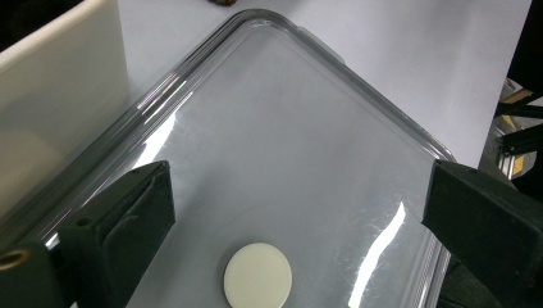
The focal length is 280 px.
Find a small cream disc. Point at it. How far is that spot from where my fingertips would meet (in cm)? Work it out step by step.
Where the fingertips would meet: at (295, 172), depth ≈ 11.4 cm
Small cream disc: at (256, 273), depth ≈ 13.9 cm
Ahead = object depth − fingertip depth = 13.9 − 11.4 = 2.5 cm
Right of the fingertips ≈ -1.7 cm
Down from the fingertips ≈ 5.2 cm
Distance = √(ahead² + right² + down²) = √(2.5² + (-1.7)² + 5.2²) = 6.0 cm
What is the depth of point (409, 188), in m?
0.192
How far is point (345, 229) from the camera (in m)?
0.167
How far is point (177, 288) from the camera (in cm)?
13.0
